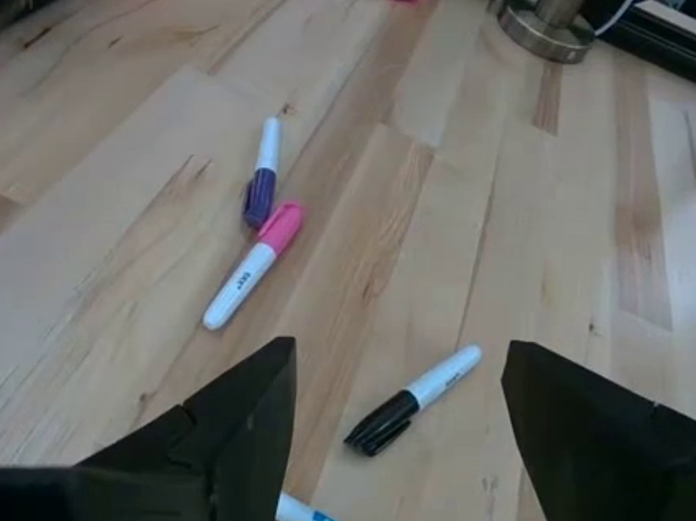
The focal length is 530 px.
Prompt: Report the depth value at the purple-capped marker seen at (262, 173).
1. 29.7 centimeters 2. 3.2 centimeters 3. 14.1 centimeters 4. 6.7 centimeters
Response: 1. 29.7 centimeters

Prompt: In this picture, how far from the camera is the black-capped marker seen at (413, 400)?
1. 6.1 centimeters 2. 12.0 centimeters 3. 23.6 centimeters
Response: 3. 23.6 centimeters

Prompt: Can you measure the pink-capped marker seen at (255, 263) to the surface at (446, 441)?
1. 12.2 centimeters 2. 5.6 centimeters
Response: 1. 12.2 centimeters

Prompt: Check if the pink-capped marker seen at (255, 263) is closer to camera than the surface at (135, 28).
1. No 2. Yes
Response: 2. Yes

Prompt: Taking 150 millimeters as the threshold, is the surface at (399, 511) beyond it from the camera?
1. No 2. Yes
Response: 2. Yes

